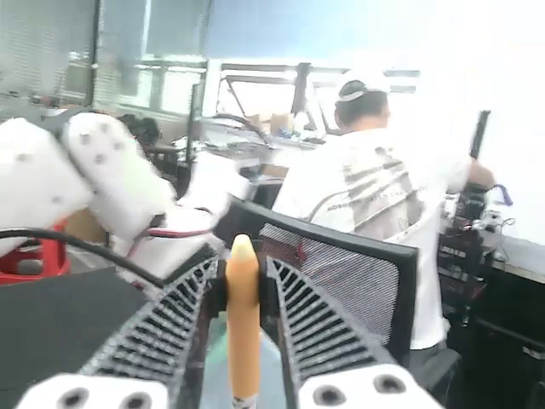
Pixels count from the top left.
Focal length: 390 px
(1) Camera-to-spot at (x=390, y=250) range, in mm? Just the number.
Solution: 620
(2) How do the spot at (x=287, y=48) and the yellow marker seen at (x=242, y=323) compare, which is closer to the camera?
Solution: yellow marker seen at (x=242, y=323)
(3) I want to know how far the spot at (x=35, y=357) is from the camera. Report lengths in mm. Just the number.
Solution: 481
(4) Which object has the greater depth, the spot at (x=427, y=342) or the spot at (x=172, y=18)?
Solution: spot at (x=172, y=18)
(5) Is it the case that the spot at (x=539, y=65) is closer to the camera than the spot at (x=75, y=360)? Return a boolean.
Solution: false
